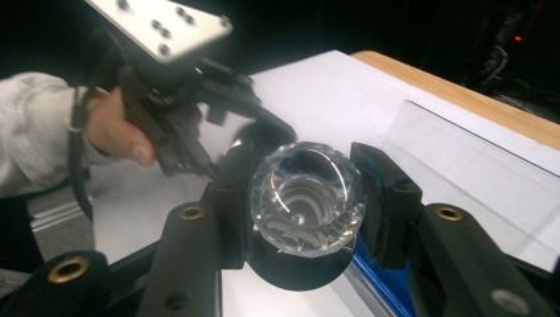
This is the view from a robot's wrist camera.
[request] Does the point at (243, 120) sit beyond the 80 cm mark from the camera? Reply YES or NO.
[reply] NO
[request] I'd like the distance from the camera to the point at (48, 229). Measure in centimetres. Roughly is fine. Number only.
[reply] 116
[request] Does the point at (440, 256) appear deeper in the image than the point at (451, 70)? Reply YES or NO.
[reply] NO
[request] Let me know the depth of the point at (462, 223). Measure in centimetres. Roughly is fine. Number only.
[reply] 7
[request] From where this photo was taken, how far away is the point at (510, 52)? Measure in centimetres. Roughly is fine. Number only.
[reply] 162
